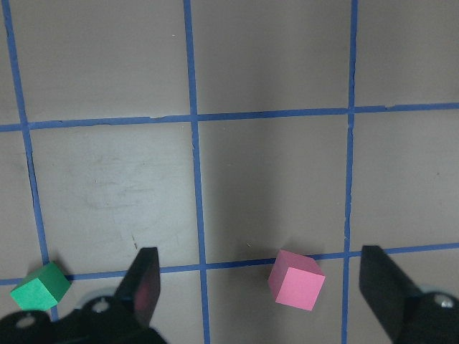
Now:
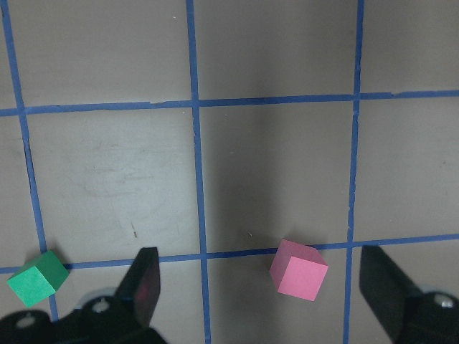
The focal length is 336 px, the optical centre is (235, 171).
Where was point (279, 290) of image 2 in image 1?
[277, 300]
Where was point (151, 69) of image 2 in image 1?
[151, 85]
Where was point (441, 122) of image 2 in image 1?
[434, 134]
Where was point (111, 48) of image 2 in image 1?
[112, 65]
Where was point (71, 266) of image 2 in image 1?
[72, 277]
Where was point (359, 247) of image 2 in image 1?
[356, 257]
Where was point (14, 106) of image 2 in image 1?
[18, 121]
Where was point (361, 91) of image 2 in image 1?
[356, 105]
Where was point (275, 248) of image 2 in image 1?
[273, 258]
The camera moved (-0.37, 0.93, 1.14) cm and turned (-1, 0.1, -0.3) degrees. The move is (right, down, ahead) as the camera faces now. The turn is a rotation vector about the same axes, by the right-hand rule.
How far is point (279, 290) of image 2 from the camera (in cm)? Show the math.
Same point in image 1: (277, 300)
Lens distortion: small
Corrected for the turn = (277, 300) rotated by (1, -0.1, 0.3) degrees = (275, 294)
Shift in x = 275 - 279 = -4 px, too small to triangulate
Depth by eye ≈ 48.8 cm
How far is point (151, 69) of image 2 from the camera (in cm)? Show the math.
Same point in image 1: (151, 85)
Lens distortion: small
Corrected for the turn = (151, 85) rotated by (1, -0.1, 0.3) degrees = (150, 78)
Shift in y = 78 - 69 = 9 px, too small to triangulate
Depth by eye ≈ 46.4 cm
